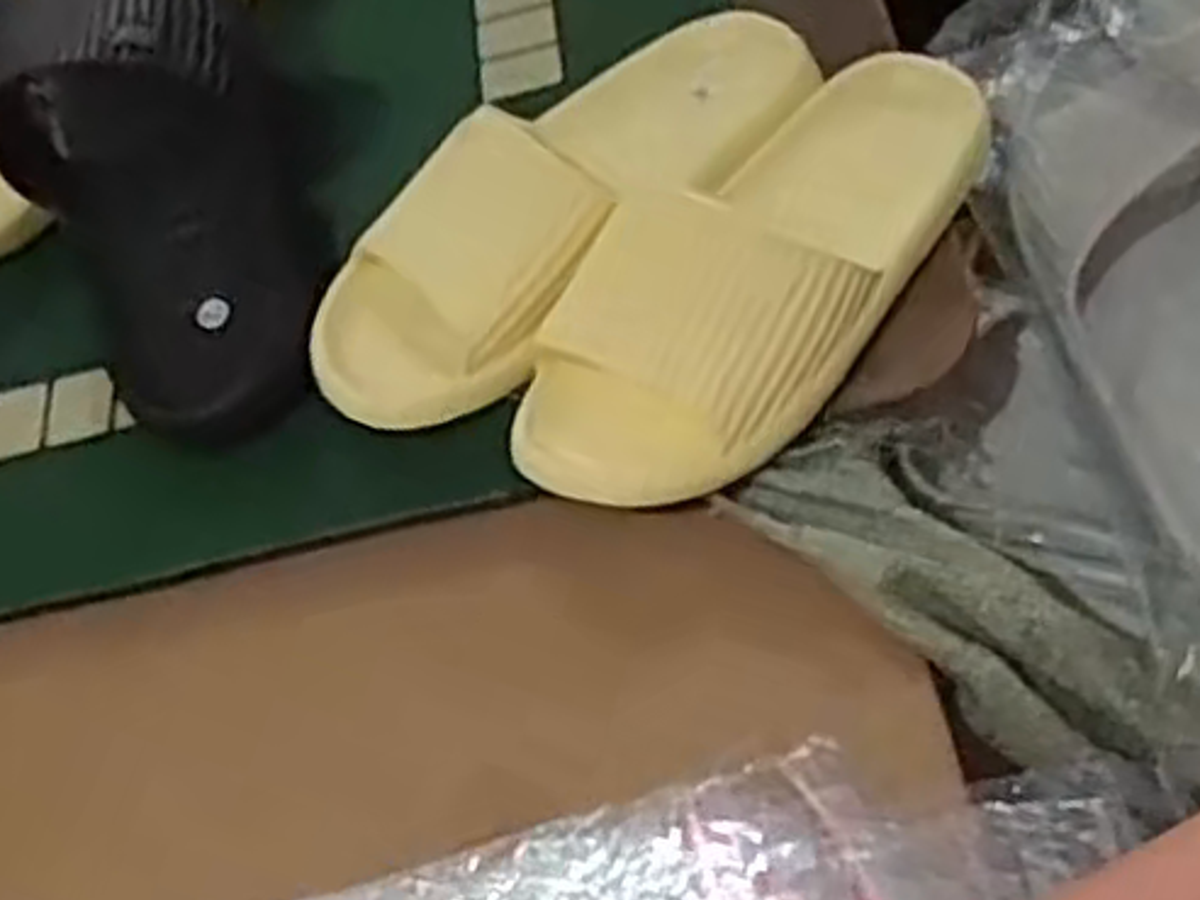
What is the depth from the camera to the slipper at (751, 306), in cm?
60.0
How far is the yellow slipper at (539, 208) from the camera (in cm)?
64.5
